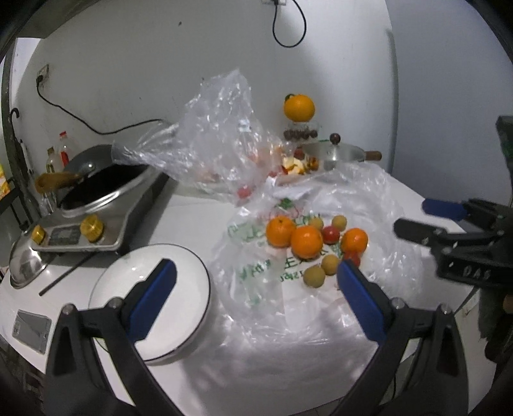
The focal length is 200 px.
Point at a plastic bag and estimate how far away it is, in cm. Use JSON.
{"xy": [220, 150], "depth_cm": 37.5}
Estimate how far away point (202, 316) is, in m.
0.164
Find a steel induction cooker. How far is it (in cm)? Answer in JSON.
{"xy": [105, 207], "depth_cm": 28.4}
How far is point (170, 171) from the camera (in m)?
0.409
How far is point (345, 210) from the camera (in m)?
0.318
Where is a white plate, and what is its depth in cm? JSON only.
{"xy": [182, 314], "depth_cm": 19.1}
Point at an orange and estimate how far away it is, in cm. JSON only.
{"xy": [307, 239], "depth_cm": 24.1}
